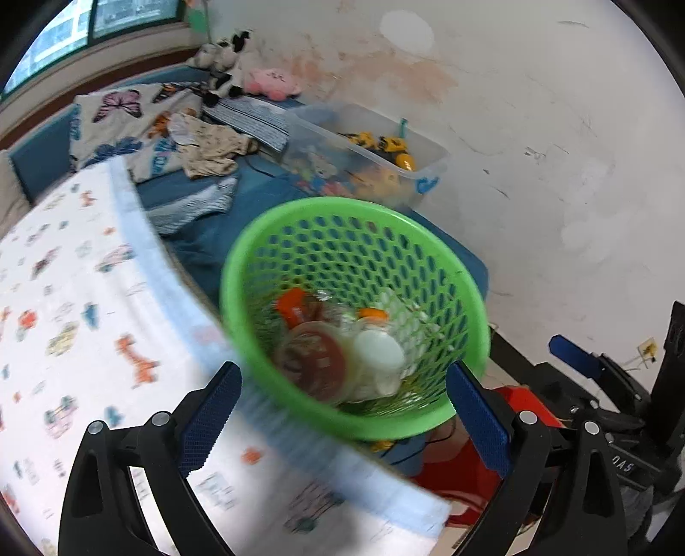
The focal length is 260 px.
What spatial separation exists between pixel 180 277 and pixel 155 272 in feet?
0.094

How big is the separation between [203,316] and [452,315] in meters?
0.270

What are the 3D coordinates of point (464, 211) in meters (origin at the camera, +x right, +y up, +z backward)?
(0.400, 0.262, -0.768)

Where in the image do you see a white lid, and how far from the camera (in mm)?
[379, 355], 349 mm

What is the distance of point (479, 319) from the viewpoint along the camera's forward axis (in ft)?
0.859

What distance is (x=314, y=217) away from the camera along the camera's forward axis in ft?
0.994

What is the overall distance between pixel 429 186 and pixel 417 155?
0.160m

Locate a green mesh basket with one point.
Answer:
(469, 308)

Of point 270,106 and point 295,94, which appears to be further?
point 295,94

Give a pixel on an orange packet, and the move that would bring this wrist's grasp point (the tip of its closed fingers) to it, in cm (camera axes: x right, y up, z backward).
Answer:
(296, 308), offset (-6.2, 1.1, -22.4)

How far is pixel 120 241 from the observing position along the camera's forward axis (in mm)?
207

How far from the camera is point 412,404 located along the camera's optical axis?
0.251 m

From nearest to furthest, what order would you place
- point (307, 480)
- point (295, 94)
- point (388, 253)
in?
point (307, 480) → point (388, 253) → point (295, 94)

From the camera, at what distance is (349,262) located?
38.0cm

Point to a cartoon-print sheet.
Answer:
(64, 321)

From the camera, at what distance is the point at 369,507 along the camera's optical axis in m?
0.140

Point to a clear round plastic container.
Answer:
(313, 359)

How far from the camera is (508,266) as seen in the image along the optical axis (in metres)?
0.768

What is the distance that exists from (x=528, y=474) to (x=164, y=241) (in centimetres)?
75.4

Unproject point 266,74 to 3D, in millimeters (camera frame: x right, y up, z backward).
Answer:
(-295, 853, -742)

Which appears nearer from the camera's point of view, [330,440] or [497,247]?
[330,440]

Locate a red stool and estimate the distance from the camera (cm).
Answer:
(527,398), 44.5 cm

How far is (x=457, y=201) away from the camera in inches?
30.21
